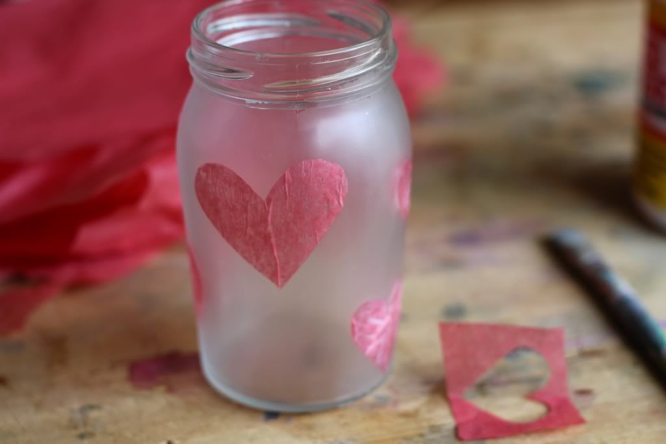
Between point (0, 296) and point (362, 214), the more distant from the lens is point (0, 296).
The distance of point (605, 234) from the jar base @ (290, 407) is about 15.5cm.
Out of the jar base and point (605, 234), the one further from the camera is point (605, 234).
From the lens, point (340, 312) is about 36.0cm away.
